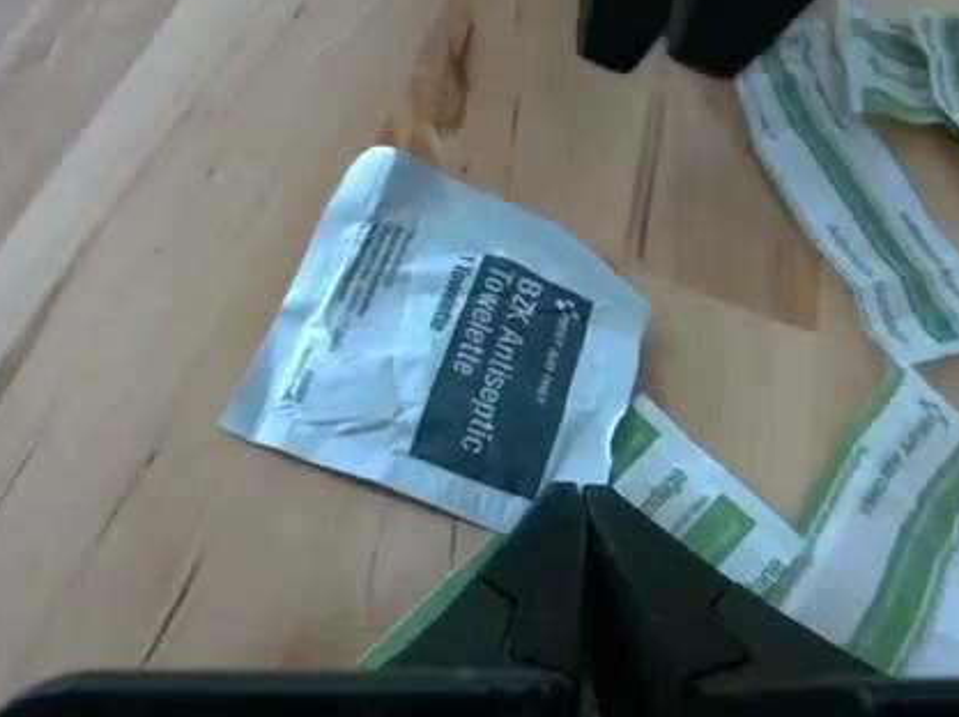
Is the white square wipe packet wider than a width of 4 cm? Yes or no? yes
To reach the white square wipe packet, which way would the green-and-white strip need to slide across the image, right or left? left
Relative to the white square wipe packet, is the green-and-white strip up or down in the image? down
